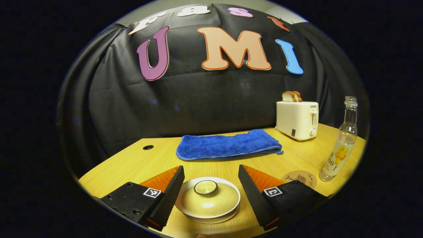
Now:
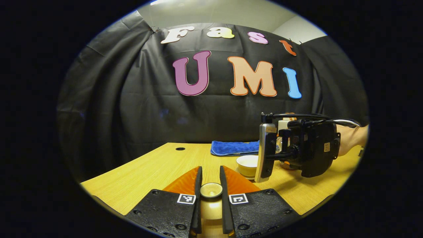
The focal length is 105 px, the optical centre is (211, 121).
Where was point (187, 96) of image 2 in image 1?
[152, 81]
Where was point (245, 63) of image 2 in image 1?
[222, 32]
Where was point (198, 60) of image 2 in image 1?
[157, 38]
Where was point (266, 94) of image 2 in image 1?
[256, 66]
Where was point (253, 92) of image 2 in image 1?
[237, 65]
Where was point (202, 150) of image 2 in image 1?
[171, 148]
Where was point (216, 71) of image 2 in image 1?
[183, 46]
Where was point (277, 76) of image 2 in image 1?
[269, 47]
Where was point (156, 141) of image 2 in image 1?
[129, 139]
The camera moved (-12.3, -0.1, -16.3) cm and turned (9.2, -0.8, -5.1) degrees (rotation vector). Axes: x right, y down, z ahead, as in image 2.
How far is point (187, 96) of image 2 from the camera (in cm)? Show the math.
Same point in image 1: (152, 81)
Lens distortion: too large to triangulate
Estimated depth ≈ 64.0 cm
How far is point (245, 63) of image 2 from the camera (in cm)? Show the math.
Same point in image 1: (222, 32)
Lens distortion: too large to triangulate
Estimated depth ≈ 58.7 cm
